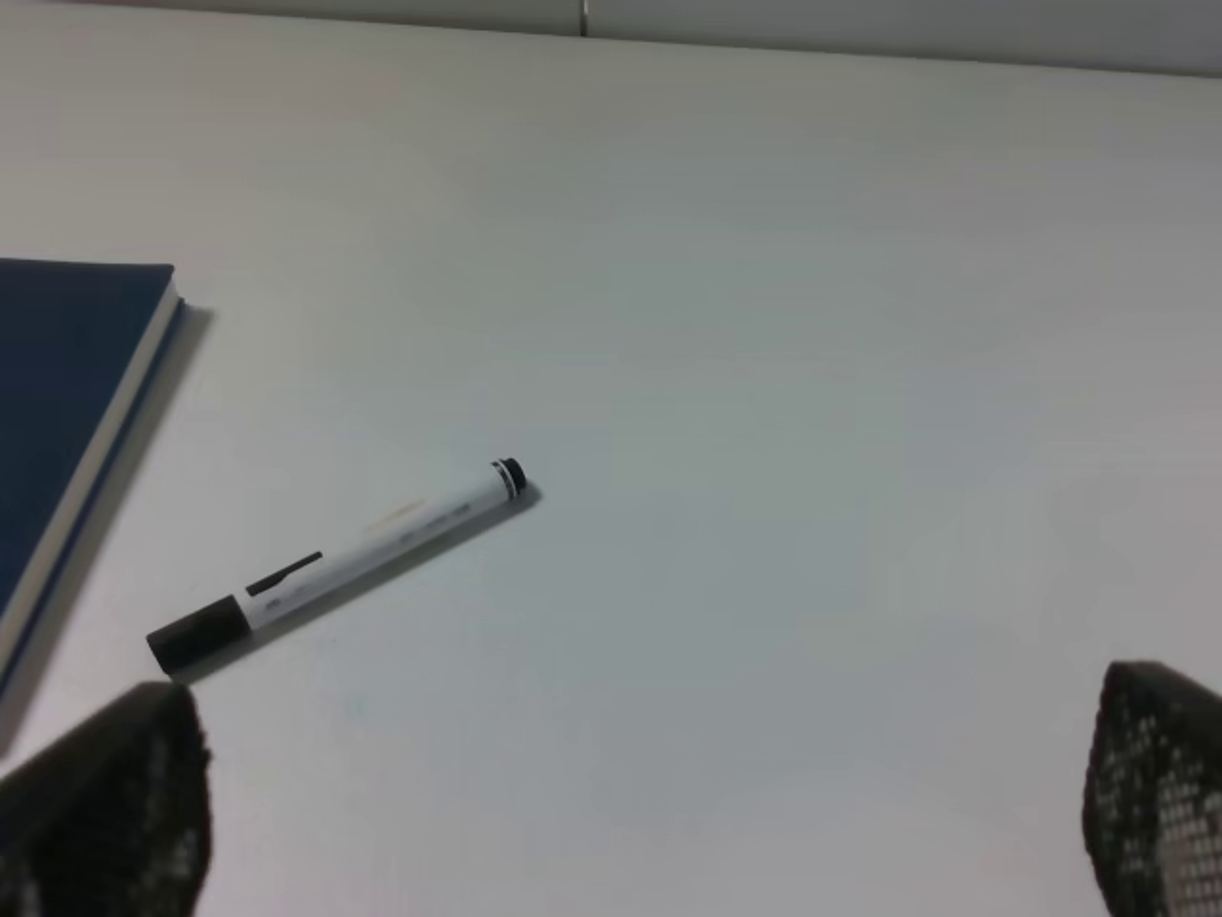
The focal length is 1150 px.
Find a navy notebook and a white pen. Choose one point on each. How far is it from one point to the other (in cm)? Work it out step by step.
Navy notebook: pixel (83, 325), depth: about 47.5 cm
White pen: pixel (231, 619), depth: about 40.0 cm
Difference across the image: about 13.9 cm
Depth difference = 47.5 - 40.0 = 7.5 cm
Total distance = sqrt(difference across the image^2 + depth difference^2) = sqrt(13.9^2 + 7.5^2) = 15.8 cm
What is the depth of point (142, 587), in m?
0.418
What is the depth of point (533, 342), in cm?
50.0
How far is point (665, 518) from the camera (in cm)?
43.7
